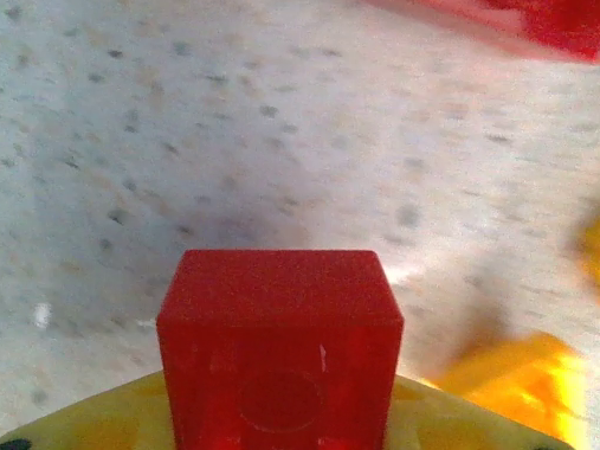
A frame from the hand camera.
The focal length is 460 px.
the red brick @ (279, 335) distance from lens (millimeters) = 57
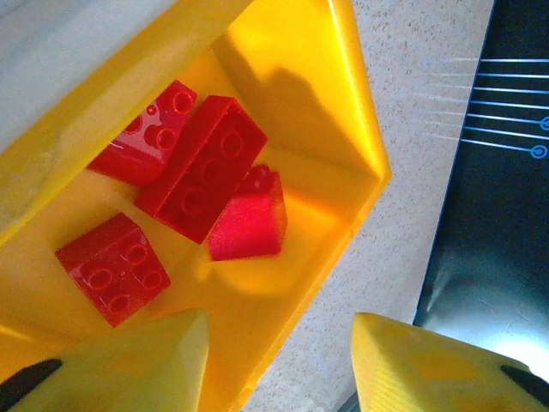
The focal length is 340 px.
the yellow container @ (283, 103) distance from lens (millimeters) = 160
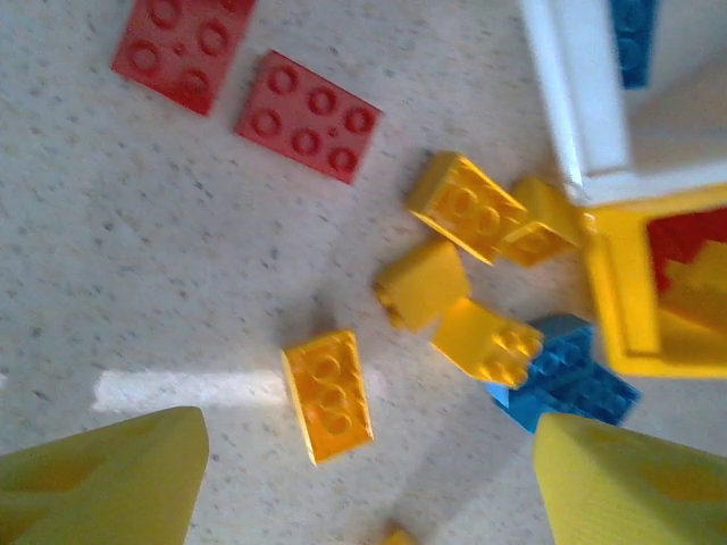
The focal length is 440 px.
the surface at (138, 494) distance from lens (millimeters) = 68
